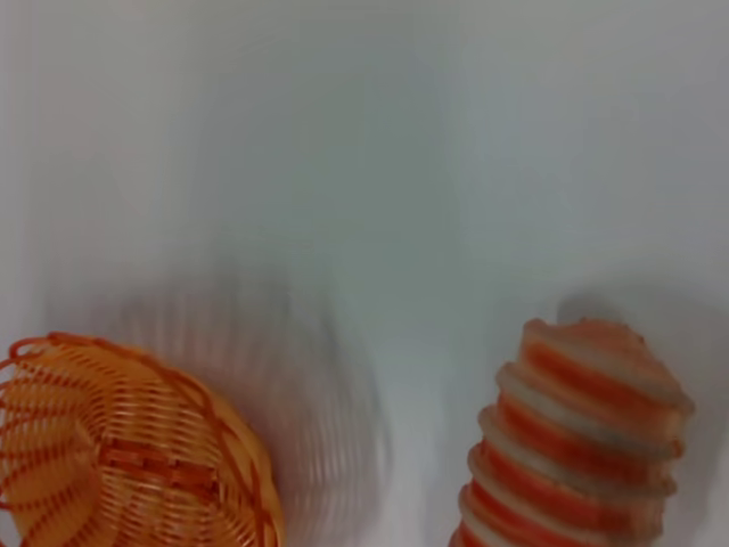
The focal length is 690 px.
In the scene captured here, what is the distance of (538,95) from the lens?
0.792ft

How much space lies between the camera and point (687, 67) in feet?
0.714

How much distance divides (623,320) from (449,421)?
2.95 inches

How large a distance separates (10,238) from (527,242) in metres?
0.300

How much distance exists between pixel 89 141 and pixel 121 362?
0.404ft

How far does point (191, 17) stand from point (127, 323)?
0.151 metres

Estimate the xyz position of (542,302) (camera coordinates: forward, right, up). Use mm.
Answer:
(243, 60, -10)

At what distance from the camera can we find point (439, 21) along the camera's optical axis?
0.259 meters

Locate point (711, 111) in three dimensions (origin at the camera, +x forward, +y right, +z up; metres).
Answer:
(0.215, 0.105, 0.051)

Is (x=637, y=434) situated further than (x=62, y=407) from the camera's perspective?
No

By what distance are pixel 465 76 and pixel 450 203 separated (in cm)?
4.6

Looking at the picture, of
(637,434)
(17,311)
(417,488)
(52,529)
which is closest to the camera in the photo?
(637,434)

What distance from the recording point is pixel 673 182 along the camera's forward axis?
0.724 feet

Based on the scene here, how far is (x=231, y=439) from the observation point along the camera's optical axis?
272 mm

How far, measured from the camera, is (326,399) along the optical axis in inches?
11.43

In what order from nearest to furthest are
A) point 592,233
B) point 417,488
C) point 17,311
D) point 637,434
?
point 637,434, point 592,233, point 417,488, point 17,311

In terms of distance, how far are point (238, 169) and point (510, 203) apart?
0.420 feet

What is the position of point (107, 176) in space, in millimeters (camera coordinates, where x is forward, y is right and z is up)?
(353, -134, 50)

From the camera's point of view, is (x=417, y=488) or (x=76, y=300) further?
(x=76, y=300)

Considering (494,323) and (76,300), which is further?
(76,300)

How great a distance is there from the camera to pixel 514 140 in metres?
0.246

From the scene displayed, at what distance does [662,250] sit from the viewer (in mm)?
223

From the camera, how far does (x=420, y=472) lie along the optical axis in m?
0.269
